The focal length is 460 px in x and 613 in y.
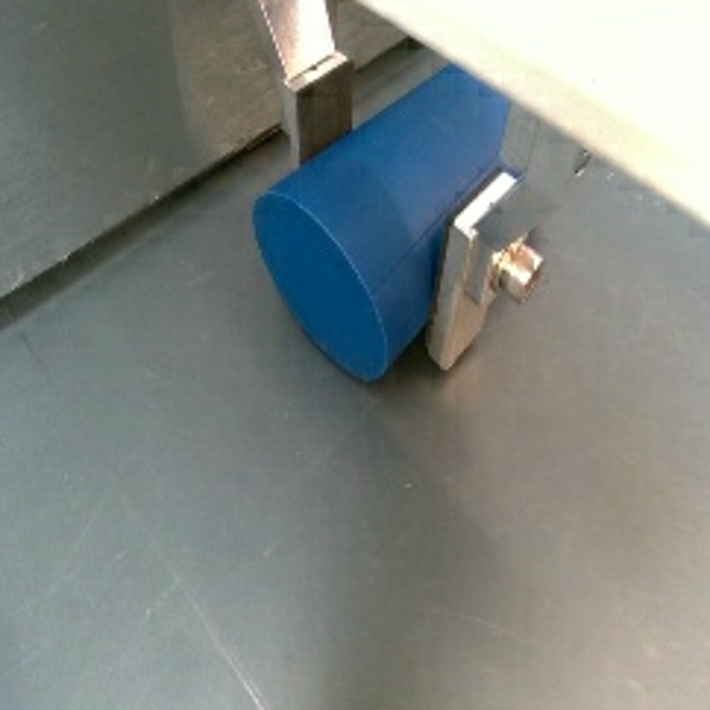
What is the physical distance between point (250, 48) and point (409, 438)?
0.446ft

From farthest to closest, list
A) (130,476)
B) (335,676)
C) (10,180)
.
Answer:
(10,180) → (130,476) → (335,676)

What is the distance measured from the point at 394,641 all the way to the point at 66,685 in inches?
2.77

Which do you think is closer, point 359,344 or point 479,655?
point 479,655

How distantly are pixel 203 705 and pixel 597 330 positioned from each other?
137 mm

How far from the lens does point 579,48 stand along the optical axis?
6.3 centimetres

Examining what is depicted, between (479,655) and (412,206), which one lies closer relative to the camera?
(479,655)

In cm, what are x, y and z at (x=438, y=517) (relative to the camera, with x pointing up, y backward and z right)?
(-3.1, -11.6, 2.1)

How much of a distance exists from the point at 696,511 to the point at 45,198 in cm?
20.1

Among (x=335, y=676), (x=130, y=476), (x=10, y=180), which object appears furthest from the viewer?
(x=10, y=180)

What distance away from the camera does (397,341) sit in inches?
5.10

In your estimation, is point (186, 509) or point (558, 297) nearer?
point (186, 509)

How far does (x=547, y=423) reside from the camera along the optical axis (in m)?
0.131

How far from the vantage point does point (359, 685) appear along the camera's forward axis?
0.318ft

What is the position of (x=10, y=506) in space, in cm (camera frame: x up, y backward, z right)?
(-2.9, -11.4, -8.7)

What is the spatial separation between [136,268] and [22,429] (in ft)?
0.173

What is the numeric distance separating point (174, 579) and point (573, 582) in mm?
94

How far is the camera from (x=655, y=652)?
0.333ft

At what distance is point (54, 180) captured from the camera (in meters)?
0.146

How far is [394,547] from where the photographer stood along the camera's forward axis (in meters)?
0.112

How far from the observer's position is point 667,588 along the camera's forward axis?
0.108 m

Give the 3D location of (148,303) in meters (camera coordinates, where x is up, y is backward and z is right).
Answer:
(0.013, -0.150, -0.068)

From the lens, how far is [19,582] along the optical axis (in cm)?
10.5
